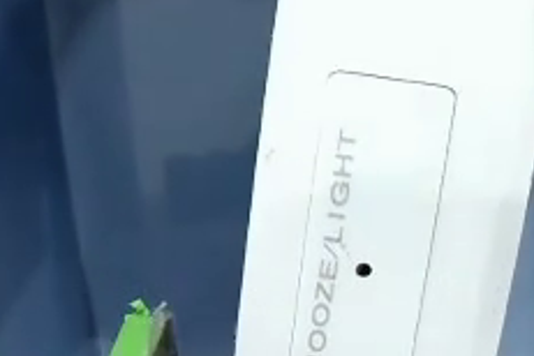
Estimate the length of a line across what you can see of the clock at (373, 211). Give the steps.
Physical size ≈ 4.7 cm
Edges: (253, 194), (521, 232)
Apparent size = √((521 − 253)² + (232 − 194)²) = 271 px
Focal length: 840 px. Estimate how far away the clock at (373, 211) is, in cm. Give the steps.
Distance from the camera = focal length × physical size / apparent size = 840 × 4.7 / 271 = 14.6 cm
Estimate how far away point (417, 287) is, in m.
0.14
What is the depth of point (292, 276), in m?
0.14
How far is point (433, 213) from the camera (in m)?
0.14
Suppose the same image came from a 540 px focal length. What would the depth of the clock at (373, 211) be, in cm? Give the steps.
Distance from the camera = focal length × physical size / apparent size = 540 × 4.7 / 271 = 9.4 cm
